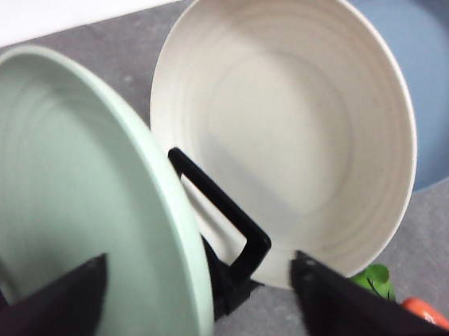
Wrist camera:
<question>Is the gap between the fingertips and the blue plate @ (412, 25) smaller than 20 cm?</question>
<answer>Nope.</answer>
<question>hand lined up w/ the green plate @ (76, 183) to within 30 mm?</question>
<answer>Nope.</answer>
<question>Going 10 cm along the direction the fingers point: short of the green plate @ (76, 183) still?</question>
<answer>Nope.</answer>
